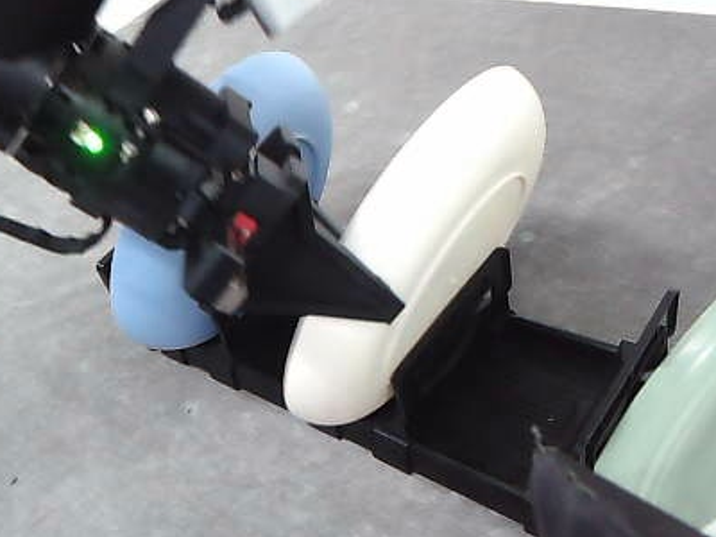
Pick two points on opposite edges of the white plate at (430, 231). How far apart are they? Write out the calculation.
True size ≈ 18.9 cm
Opposite edges: (290, 412), (534, 87)
Apparent size = √((534 − 290)² + (412 − 87)²) = 406 px
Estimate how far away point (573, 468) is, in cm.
11.2
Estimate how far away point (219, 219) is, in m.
0.328
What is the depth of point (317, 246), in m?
0.332
